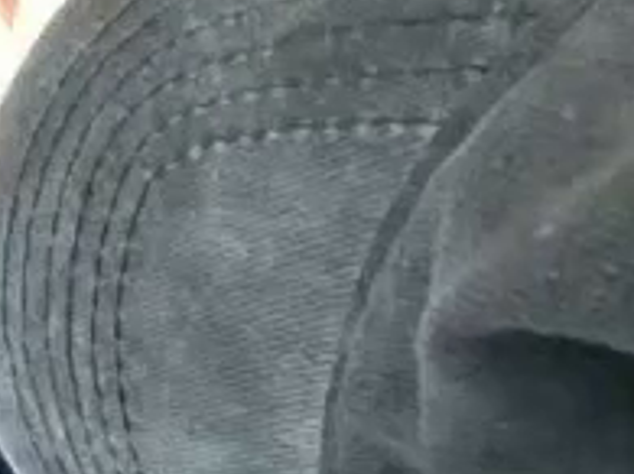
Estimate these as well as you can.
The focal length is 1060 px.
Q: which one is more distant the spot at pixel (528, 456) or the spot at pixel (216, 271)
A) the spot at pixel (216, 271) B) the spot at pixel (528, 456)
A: A)
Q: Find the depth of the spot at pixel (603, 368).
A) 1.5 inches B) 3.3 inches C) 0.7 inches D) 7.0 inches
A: B)
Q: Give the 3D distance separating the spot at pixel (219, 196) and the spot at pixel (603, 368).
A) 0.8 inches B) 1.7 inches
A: B)
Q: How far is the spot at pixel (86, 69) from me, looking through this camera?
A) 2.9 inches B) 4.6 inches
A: B)
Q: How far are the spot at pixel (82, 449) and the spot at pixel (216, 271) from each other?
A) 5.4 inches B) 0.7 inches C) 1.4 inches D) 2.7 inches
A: C)
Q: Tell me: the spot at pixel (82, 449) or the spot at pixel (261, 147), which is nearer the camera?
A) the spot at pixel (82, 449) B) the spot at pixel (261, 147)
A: B)
